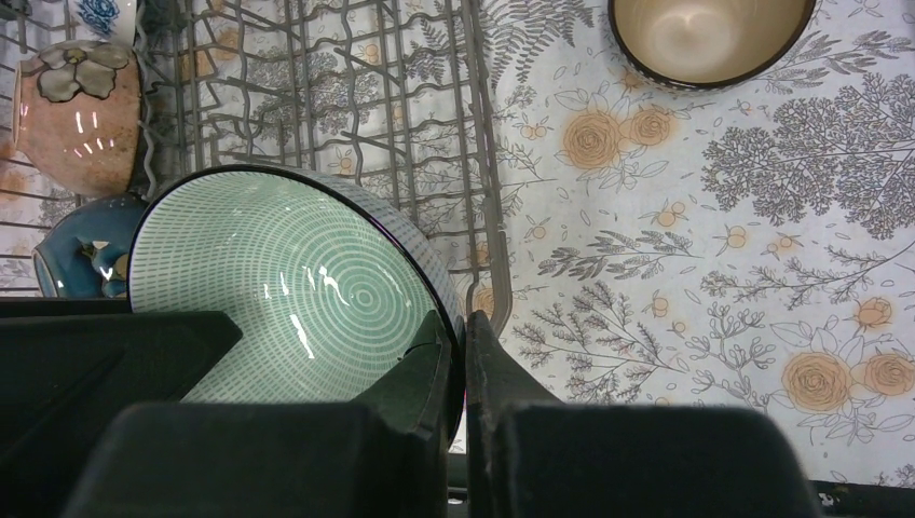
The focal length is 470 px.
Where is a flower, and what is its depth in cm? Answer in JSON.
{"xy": [818, 372], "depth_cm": 30.3}
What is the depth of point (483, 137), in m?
0.359
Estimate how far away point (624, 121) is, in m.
0.337
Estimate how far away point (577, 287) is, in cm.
34.1
